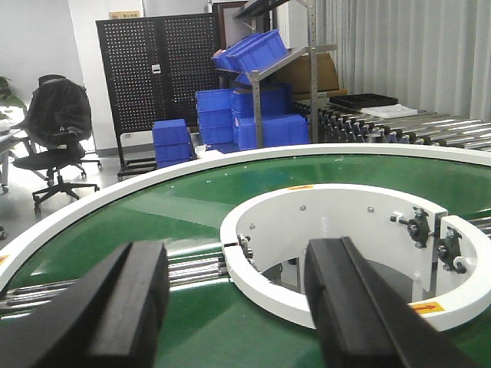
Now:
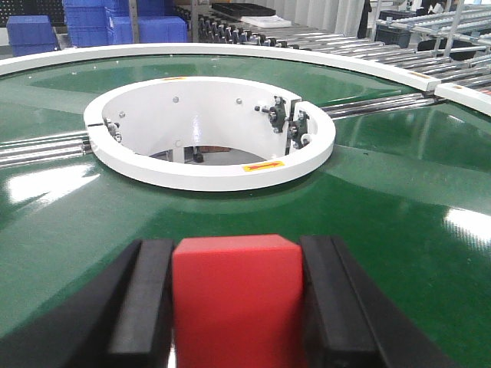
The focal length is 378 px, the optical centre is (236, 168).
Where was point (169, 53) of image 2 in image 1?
[293, 155]
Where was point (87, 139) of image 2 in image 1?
[222, 257]
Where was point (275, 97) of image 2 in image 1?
[415, 209]
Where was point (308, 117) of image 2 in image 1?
[459, 236]
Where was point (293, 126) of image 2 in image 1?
[441, 244]
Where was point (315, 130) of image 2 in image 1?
[473, 254]
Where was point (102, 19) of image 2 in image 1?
[229, 119]
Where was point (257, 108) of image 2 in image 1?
[393, 218]
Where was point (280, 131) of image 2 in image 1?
[423, 246]
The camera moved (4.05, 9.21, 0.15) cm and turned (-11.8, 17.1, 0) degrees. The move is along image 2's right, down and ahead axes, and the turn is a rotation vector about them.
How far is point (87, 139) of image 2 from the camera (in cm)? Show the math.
Match in image 1: (222, 257)
Lens distortion: small
Corrected for the turn = (222, 257) rotated by (11.8, -17.1, 0) degrees = (106, 180)
Parallax in y = 180 − 139 = 41 px
Pixels from centre = 180 − 168 = 12 px
Depth = (focal length × move down − pixels from centre × move ahead) / parallax = (378 × 9.21 − 12 × 0.15) / 41 = (3481.38 − 1.8) / 41 = 3479.58 / 41 = 84.9 cm
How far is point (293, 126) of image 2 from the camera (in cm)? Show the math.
Match in image 1: (441, 244)
Lens distortion: small
Corrected for the turn = (441, 244) rotated by (11.8, -17.1, 0) degrees = (309, 161)
Parallax in y = 161 − 126 = 35 px
Pixels from centre = 161 − 168 = -7 px
Depth = (focal length × move down − pixels from centre × move ahead) / parallax = (378 × 9.21 − (-7) × 0.15) / 35 = (3481.38 − (-1.05)) / 35 = 3482.43 / 35 = 99.5 cm
